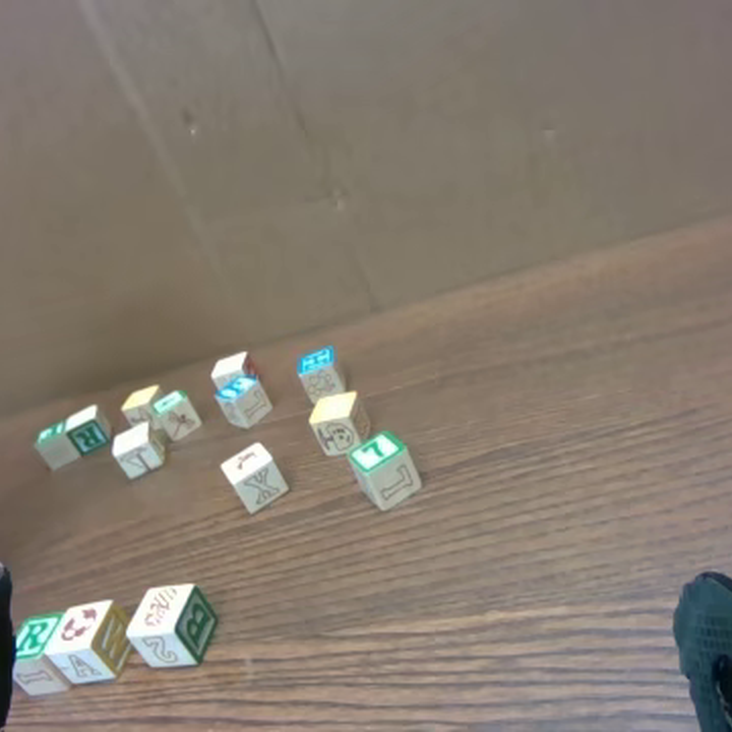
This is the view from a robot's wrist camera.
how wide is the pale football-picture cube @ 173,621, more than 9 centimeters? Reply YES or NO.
NO

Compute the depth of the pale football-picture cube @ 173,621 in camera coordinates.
I'd say 334 millimeters.

